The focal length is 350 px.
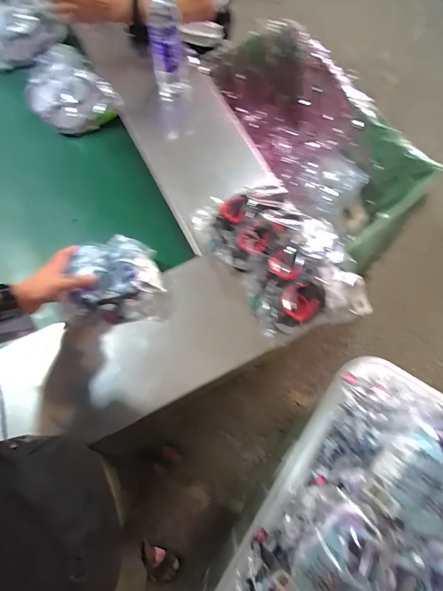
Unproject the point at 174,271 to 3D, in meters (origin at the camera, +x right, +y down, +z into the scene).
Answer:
(-0.101, -0.050, 0.740)

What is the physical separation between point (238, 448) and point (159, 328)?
2.621ft

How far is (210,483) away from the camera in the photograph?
1.264m

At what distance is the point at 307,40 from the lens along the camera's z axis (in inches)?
41.79

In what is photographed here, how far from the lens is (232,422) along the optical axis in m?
1.314

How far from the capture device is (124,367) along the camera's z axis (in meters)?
0.661

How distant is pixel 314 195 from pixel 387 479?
2.835 feet

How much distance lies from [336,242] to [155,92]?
0.638 meters

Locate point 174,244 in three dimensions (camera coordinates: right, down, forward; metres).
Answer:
(-0.106, -0.113, 0.777)

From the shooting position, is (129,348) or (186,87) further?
(186,87)

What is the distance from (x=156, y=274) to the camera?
699mm

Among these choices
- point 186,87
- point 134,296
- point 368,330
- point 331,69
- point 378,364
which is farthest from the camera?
point 368,330

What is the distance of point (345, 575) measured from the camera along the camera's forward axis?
0.471 m

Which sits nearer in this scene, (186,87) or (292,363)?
(186,87)

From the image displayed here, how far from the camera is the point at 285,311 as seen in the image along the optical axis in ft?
2.115

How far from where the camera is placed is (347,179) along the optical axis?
1.101m

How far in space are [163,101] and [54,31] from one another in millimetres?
329

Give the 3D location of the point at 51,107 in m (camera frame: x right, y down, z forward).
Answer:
(-0.406, -0.451, 0.834)

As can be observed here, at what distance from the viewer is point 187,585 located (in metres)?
1.141

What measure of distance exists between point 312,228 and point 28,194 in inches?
27.69

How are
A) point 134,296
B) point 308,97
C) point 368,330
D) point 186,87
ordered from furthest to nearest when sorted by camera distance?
point 368,330 > point 308,97 > point 186,87 > point 134,296

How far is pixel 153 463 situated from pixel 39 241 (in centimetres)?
81.6

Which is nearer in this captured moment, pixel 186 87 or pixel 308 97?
pixel 186 87
